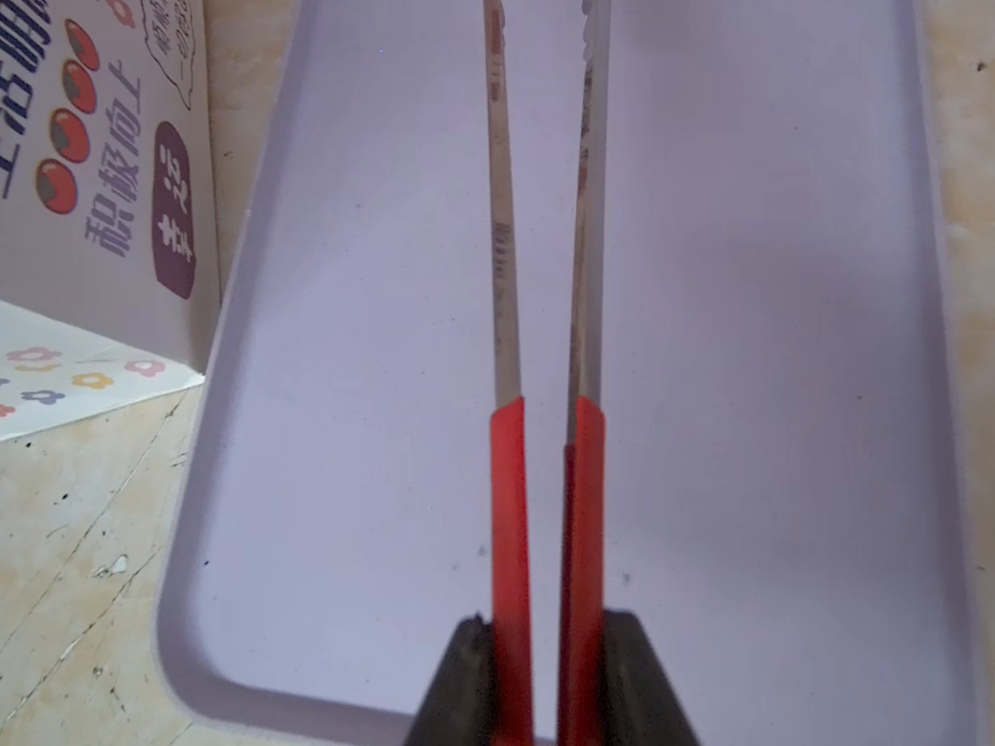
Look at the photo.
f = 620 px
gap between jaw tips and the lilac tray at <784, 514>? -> 13.2 centimetres
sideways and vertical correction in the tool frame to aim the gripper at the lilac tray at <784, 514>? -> right by 7.9 centimetres, down by 5.6 centimetres
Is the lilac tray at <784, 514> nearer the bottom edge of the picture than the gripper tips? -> no
